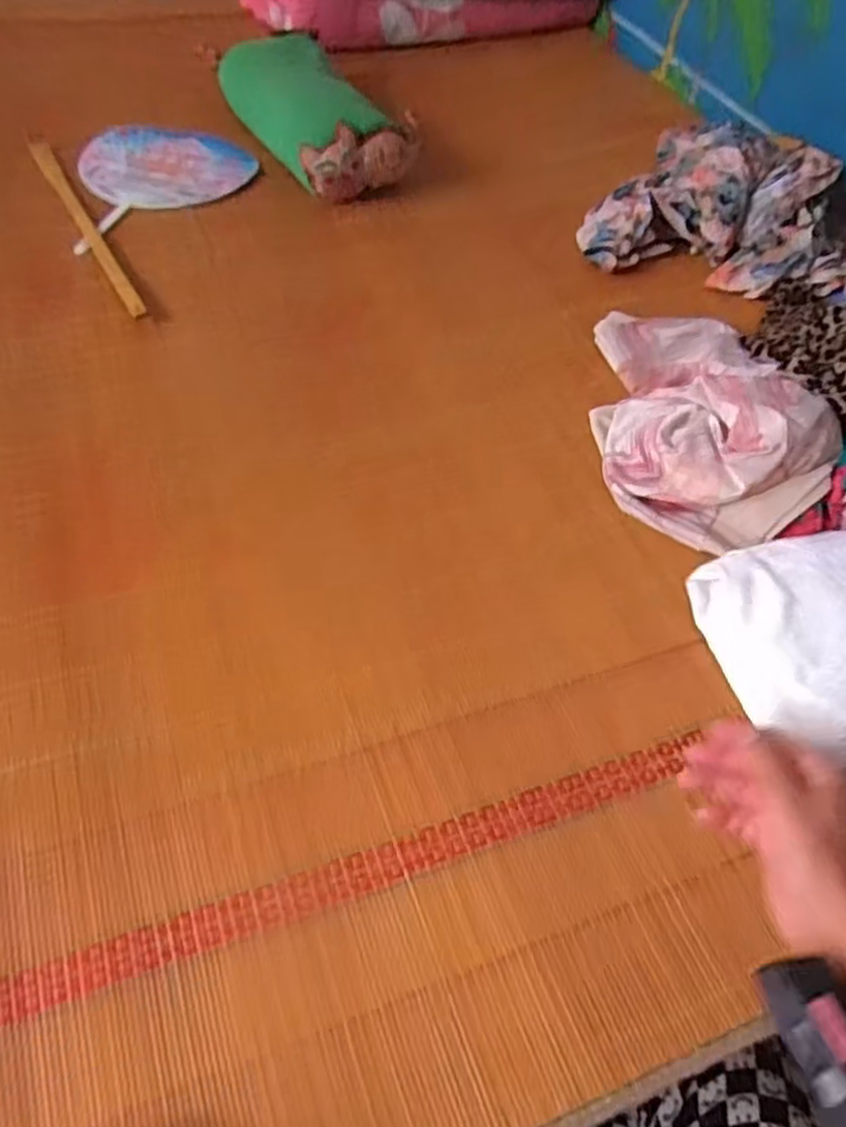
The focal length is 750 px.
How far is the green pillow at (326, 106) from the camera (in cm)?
103.8
